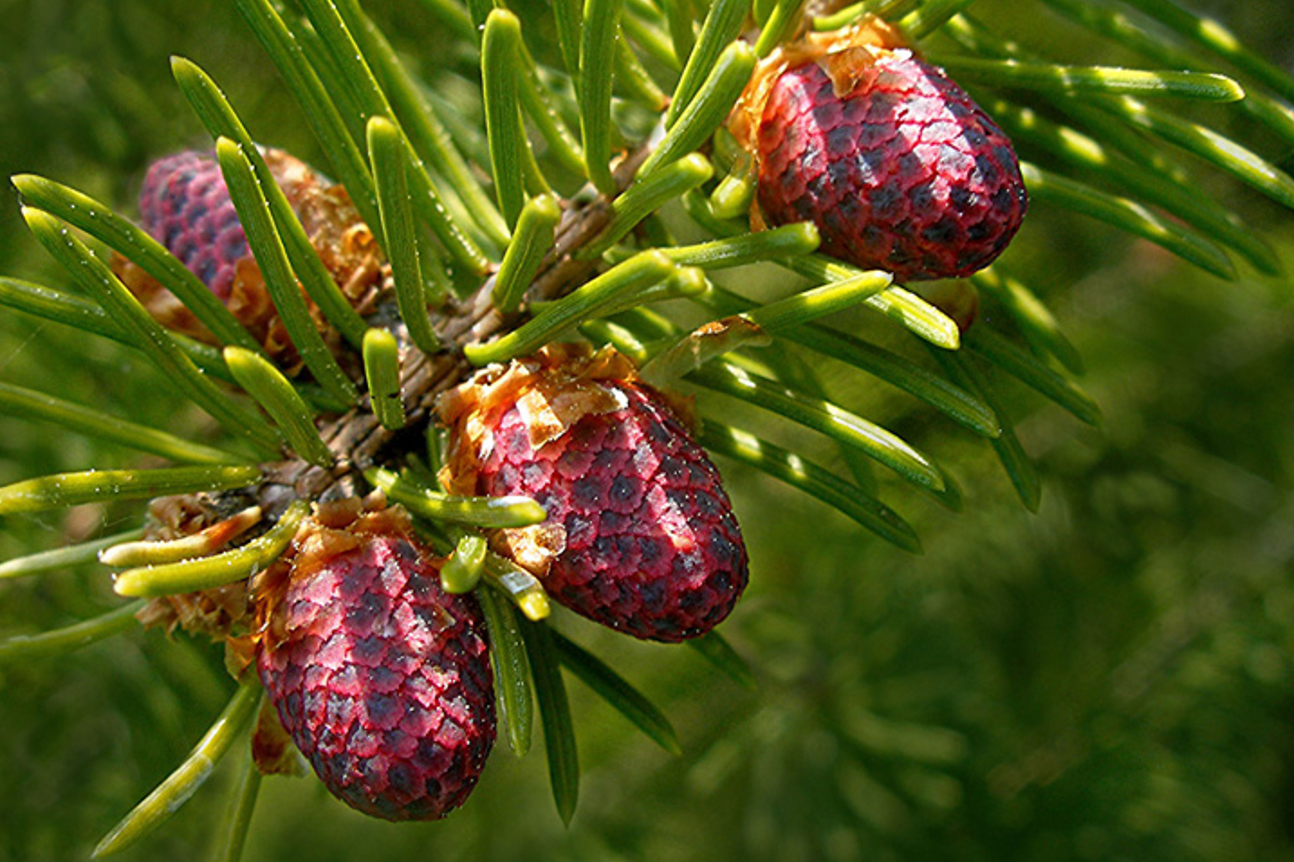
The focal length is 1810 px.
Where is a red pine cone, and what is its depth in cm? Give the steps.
Position in the image: (378, 666)
Edges: (320, 507), (435, 817)
Size in pixels = √((435 − 320)² + (817 − 507)²) = 331 px
Actual size ≈ 1.7 cm
Distance from the camera = focal length × actual size / size in pixels = 1810 × 1.7 / 331 = 9.3 cm
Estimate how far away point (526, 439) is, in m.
0.10
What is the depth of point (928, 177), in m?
0.09
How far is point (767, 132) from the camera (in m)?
0.10
